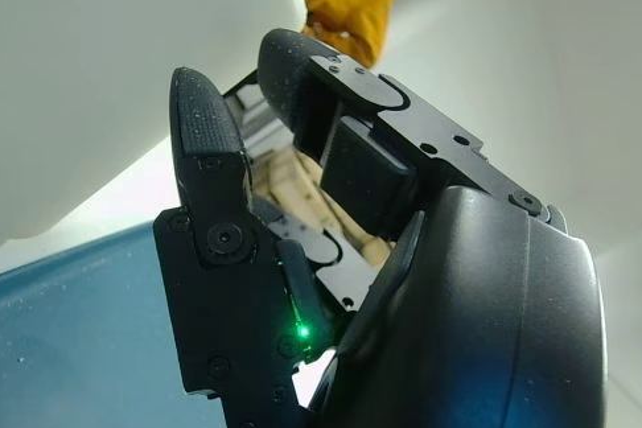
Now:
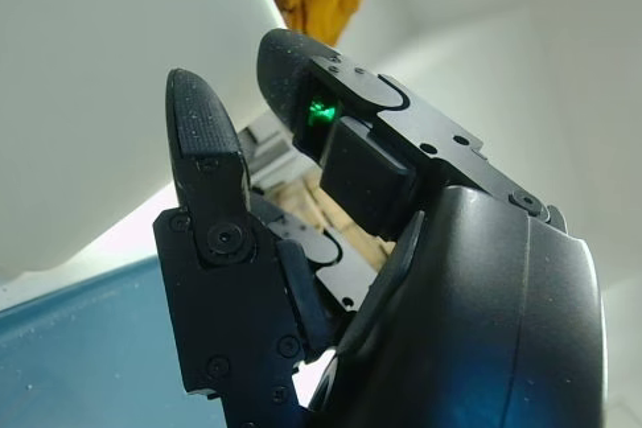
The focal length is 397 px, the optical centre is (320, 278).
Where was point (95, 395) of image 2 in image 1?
[91, 367]
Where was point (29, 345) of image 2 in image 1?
[18, 316]
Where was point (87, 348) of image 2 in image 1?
[80, 319]
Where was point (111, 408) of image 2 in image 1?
[108, 381]
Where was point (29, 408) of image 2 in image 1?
[22, 382]
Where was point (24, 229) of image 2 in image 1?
[5, 192]
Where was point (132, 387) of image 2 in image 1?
[129, 359]
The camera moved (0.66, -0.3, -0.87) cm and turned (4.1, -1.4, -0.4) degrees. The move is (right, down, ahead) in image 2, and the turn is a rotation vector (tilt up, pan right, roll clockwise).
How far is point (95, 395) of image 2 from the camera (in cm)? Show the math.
Same point in image 1: (91, 367)
Lens distortion: small
With the camera's turn undone = (91, 367) rotated by (-4.1, 1.4, 0.4) degrees = (99, 394)
Shift in x = 99 - 95 = 4 px, too small to triangulate
Depth by eye ≈ 19.0 cm
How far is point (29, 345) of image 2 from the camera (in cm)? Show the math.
Same point in image 1: (18, 316)
Lens distortion: small
With the camera's turn undone = (18, 316) rotated by (-4.1, 1.4, 0.4) degrees = (30, 342)
Shift in y = 342 - 345 = -3 px, too small to triangulate
Depth by eye ≈ 17.4 cm
